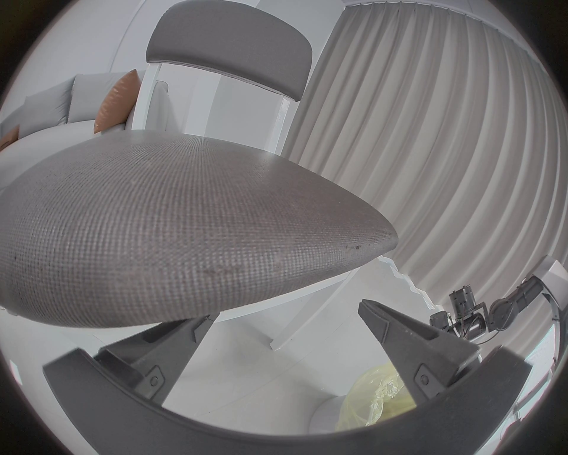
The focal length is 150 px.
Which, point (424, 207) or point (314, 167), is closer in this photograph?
point (424, 207)

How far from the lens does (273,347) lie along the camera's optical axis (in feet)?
1.263

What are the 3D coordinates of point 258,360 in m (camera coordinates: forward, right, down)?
(0.343, -0.073, 0.371)

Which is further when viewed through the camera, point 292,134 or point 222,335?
point 292,134

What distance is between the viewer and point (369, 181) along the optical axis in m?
1.162

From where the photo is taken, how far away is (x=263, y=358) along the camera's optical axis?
35.2 cm

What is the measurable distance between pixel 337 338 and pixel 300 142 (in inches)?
77.37

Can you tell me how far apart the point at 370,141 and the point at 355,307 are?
1.342m

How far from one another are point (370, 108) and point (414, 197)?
0.909 metres

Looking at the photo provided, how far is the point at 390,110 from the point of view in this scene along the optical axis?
0.952 meters

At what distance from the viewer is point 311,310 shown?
0.896 ft

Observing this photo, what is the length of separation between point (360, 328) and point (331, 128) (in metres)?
1.722

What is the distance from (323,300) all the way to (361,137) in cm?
146.2

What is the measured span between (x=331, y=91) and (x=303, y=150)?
30.55 inches

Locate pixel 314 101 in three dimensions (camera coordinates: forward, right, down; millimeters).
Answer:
(1523, 370, -1575)

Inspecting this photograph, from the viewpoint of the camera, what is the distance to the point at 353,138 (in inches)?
50.23

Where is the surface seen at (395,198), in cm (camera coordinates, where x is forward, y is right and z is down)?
(103.3, 88.5, -24.5)

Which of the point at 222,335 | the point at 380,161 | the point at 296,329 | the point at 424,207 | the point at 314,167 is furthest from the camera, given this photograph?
the point at 314,167

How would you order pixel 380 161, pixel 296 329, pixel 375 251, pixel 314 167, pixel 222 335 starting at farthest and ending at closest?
pixel 314 167
pixel 380 161
pixel 222 335
pixel 296 329
pixel 375 251

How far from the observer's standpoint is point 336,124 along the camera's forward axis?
4.424 feet

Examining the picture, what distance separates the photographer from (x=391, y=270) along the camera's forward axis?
3.460 ft

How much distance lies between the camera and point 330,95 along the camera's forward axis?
132.6cm
